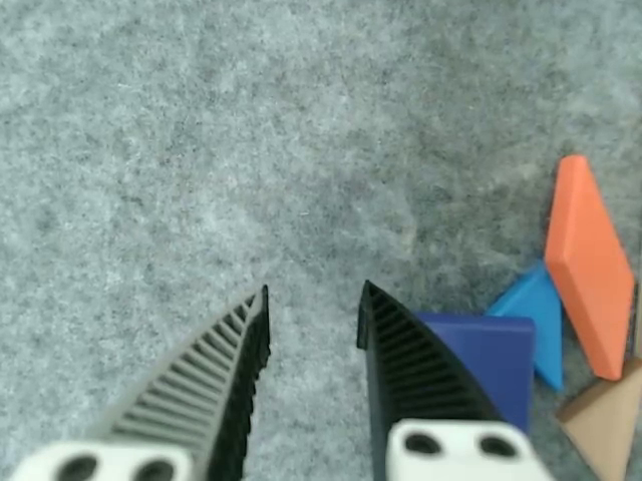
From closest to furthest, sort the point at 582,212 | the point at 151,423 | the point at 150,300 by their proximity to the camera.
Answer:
the point at 151,423, the point at 582,212, the point at 150,300

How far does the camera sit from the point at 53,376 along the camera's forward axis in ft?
0.502

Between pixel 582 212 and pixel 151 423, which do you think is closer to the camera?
pixel 151 423

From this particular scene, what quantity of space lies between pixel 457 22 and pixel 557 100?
43 millimetres

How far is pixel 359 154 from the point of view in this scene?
15.1cm

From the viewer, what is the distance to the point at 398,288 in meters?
0.154

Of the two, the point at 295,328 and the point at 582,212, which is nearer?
the point at 582,212

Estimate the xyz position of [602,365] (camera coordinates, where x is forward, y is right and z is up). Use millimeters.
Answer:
(141, 90, -40)

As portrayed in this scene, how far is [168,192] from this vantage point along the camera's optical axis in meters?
0.150

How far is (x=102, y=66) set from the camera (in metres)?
0.147

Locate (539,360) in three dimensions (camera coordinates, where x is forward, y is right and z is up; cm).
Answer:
(14.3, 7.2, -3.9)

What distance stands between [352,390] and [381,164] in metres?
0.077

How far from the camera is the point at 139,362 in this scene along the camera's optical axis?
15.3cm

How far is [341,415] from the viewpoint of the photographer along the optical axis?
6.13 inches

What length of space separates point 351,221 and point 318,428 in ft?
0.234

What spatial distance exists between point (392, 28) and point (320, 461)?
14.8 cm

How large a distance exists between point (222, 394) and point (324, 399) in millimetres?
76

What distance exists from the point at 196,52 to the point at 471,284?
11.9 centimetres

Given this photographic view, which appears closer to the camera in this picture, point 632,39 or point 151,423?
point 151,423

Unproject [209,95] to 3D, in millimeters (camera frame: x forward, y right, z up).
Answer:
(149, -33, 46)

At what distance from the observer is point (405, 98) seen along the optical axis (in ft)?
0.498

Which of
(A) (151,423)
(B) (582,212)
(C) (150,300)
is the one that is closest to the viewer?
(A) (151,423)

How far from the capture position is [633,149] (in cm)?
15.7
